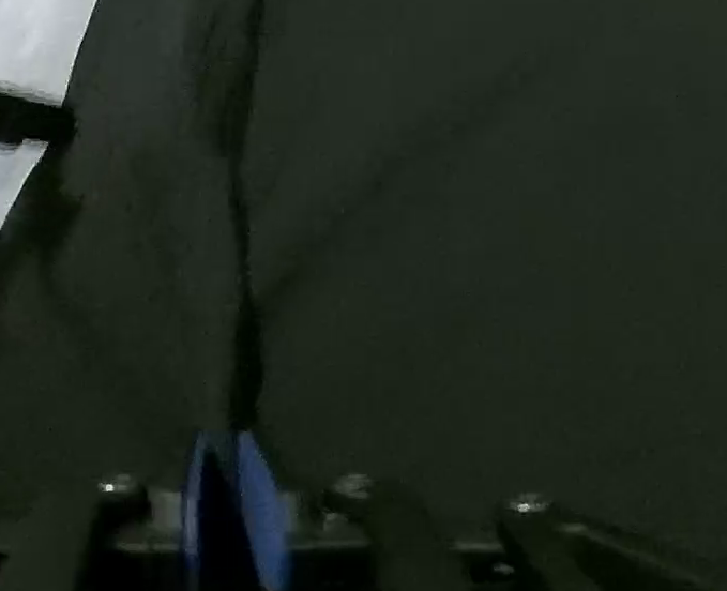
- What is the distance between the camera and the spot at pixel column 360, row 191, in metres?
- about 0.22 m
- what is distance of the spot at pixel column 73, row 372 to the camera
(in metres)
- about 0.19 m
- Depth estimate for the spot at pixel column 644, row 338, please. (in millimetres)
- about 176 mm
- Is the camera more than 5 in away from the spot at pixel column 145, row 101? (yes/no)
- yes
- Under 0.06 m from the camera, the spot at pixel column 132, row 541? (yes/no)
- no
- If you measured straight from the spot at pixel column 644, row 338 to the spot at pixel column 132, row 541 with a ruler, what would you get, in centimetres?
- about 13 cm
